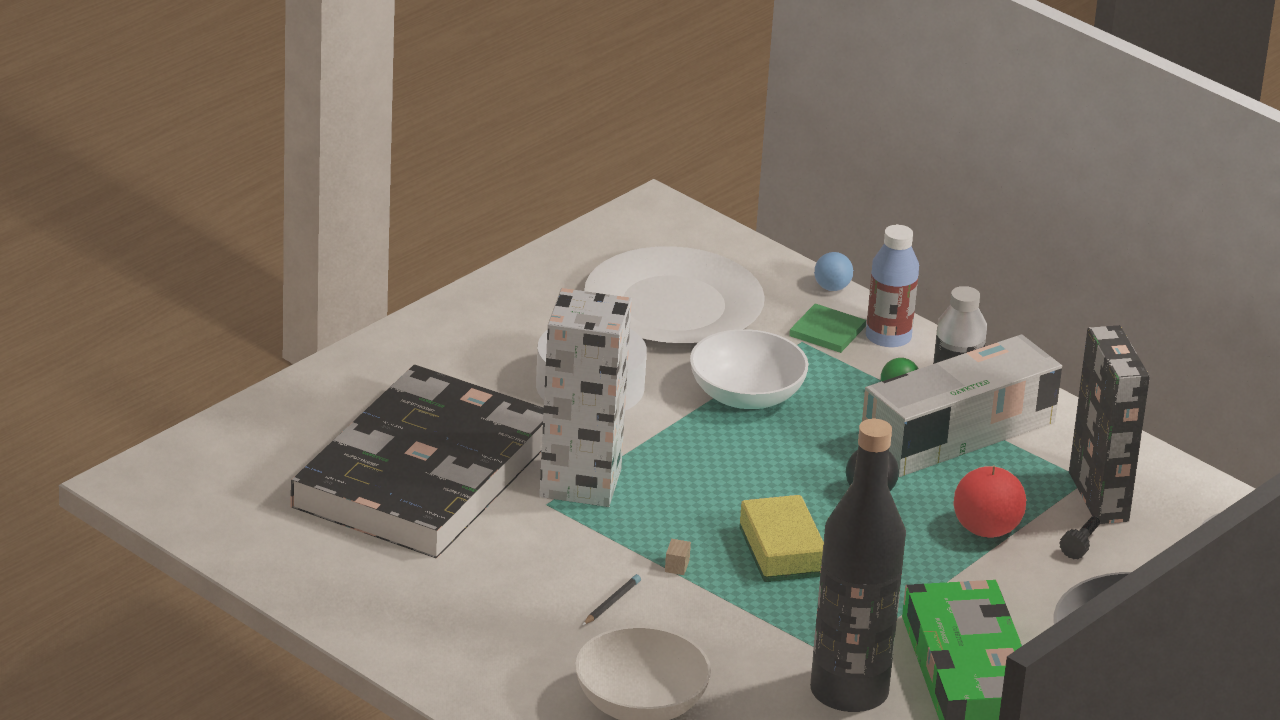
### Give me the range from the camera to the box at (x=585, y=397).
approximately 4.23 m

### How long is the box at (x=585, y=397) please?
approximately 0.22 m

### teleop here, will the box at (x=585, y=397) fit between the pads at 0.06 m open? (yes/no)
no

